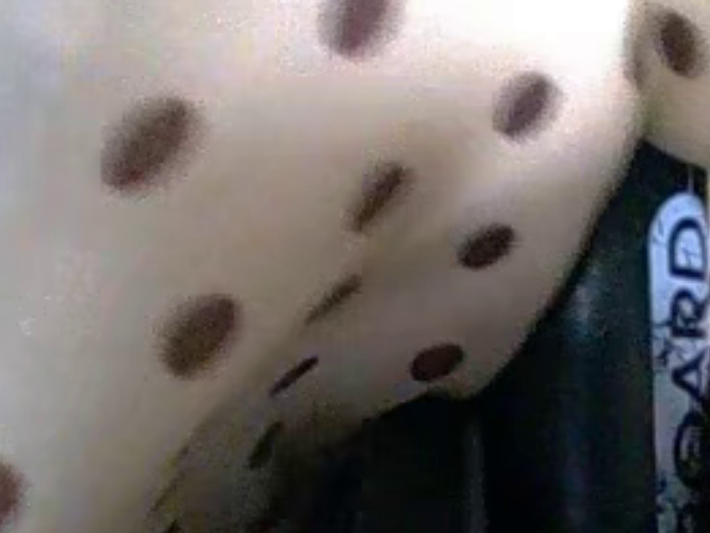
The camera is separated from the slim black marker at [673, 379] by 75 mm.
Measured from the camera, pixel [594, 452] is 75 mm away.
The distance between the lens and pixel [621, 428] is 75 mm.
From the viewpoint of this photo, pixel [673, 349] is 75 mm away.
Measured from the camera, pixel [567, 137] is 70 mm away.
